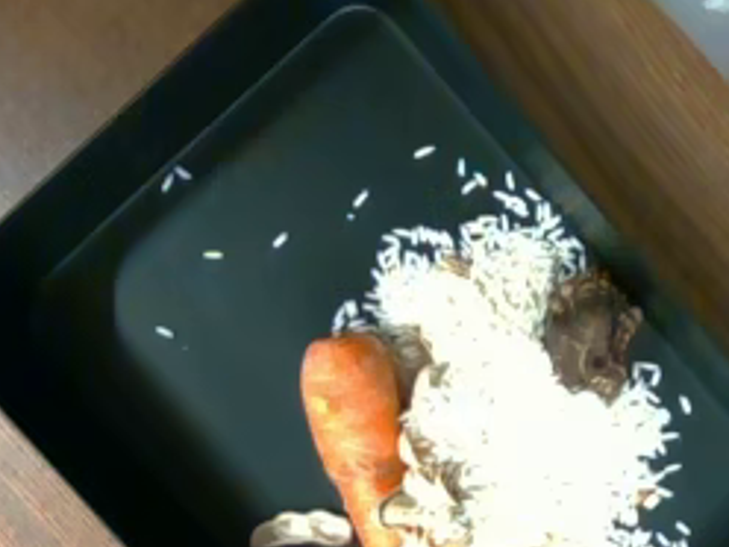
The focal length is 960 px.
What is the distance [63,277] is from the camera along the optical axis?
1.174 ft

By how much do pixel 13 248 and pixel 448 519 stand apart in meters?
0.171

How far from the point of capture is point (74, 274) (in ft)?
1.171

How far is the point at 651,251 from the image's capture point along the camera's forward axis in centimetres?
32.4

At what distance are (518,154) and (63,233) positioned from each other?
0.158 metres

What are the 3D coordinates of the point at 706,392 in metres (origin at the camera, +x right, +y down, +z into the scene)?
(0.121, 0.042, 0.322)

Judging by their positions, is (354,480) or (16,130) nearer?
(354,480)

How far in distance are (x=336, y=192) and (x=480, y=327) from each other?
69mm

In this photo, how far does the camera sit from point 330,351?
0.314 meters

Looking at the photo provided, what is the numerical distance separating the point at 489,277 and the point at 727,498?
0.116 m

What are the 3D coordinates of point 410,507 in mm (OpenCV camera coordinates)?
(16, 78, 317)

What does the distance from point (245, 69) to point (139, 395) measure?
120 millimetres

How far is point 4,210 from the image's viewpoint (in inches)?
14.22

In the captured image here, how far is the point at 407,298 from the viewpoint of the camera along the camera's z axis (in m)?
0.334

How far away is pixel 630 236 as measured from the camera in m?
0.324

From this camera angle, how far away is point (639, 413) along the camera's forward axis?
0.324m

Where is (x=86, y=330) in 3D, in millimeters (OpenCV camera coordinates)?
(-96, 21, 357)

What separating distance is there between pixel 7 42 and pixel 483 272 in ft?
0.601

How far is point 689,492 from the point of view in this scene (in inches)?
12.72
